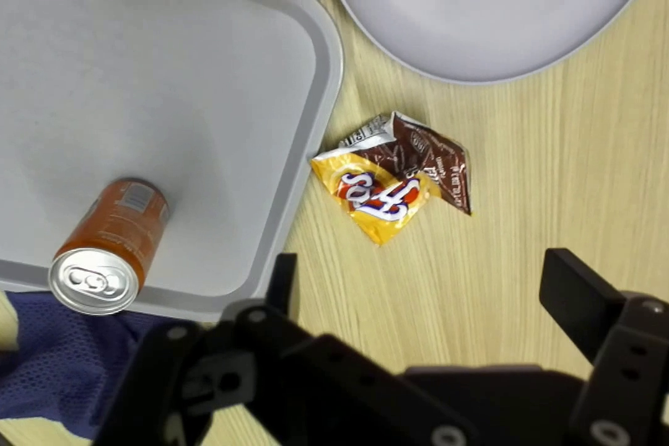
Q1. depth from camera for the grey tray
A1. 14.1 inches

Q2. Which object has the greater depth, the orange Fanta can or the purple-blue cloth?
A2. the purple-blue cloth

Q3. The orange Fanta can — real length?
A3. 4.4 inches

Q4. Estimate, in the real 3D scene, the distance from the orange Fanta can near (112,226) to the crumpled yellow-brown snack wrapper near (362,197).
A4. 7.3 inches

